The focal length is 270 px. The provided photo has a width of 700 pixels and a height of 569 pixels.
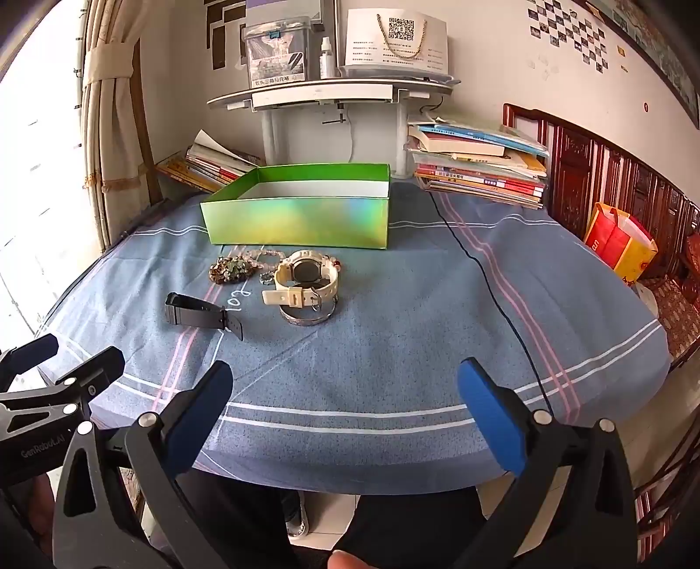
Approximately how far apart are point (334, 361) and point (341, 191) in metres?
0.367

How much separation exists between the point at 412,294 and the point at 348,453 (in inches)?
6.93

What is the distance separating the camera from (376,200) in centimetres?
31.4

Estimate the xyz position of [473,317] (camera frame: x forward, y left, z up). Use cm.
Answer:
(24.9, -12.8, -3.3)

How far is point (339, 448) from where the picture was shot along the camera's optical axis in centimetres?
15.9

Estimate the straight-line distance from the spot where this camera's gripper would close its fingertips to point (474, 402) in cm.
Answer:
6.4

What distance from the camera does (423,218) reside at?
1.434 ft

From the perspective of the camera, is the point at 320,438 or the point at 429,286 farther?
the point at 429,286

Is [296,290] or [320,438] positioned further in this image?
[296,290]

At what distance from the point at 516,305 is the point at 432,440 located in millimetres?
186

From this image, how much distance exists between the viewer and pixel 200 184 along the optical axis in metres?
0.595

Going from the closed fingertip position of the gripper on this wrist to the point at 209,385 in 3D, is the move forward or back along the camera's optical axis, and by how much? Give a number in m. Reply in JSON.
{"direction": "back", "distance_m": 0.045}

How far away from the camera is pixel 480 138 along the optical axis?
1.401 ft

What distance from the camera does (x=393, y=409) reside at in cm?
18.1

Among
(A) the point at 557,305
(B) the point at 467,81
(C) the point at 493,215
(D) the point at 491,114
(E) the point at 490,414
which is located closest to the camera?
(E) the point at 490,414

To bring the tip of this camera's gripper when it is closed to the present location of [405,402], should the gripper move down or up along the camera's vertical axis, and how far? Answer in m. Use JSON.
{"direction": "down", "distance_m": 0.051}

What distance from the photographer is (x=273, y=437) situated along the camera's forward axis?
0.538 ft

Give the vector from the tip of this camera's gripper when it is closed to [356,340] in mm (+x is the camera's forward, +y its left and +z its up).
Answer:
(106, -8, -13)

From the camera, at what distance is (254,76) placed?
44.2 centimetres

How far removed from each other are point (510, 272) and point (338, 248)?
235mm

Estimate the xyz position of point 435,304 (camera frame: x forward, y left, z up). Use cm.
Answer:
(26.8, -9.3, -2.1)

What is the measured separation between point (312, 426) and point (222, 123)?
80.5 cm

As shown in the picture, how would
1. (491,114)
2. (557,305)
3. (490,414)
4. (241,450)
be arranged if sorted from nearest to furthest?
(490,414), (241,450), (557,305), (491,114)

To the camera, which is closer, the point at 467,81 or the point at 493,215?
the point at 493,215

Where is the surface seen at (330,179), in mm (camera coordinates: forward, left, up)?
(500, 31, 205)

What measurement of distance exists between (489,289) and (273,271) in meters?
0.260

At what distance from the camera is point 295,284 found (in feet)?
0.934
